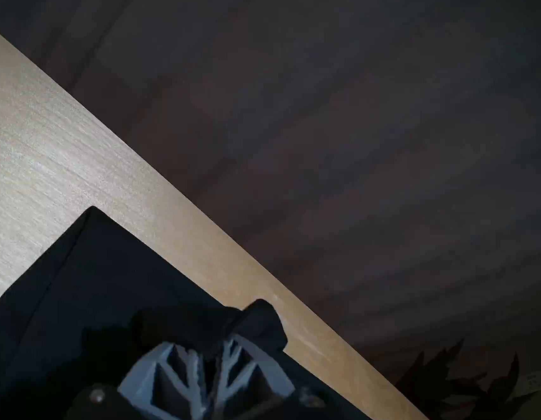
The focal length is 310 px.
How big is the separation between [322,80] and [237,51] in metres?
0.202

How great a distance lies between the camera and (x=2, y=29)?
62.3cm

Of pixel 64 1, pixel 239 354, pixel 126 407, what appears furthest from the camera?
pixel 64 1

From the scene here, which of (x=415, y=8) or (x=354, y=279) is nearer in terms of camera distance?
(x=415, y=8)

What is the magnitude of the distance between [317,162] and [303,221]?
205 millimetres

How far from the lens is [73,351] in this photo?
12.9 cm

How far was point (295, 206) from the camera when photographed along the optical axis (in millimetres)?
964

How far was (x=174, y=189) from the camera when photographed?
10.48 inches

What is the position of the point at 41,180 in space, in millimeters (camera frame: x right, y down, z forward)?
(-140, -21, 167)

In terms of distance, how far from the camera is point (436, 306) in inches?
46.11

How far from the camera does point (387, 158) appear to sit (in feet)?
2.766

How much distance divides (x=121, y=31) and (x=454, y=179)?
0.910 meters

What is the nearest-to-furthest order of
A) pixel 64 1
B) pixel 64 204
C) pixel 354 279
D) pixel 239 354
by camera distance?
1. pixel 239 354
2. pixel 64 204
3. pixel 64 1
4. pixel 354 279

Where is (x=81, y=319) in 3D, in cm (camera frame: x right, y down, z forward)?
(-9.8, 5.7, 14.0)

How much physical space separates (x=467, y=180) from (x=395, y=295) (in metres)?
0.501

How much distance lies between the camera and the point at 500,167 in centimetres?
81.5

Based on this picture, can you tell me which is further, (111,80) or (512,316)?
(512,316)

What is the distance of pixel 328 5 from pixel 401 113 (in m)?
0.298

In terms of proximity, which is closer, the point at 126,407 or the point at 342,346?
the point at 126,407

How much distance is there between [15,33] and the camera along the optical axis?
634 millimetres

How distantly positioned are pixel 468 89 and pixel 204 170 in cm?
69.4

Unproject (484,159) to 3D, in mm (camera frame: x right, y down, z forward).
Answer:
(556, -136, 809)

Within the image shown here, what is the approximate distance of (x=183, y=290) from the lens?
0.205 meters
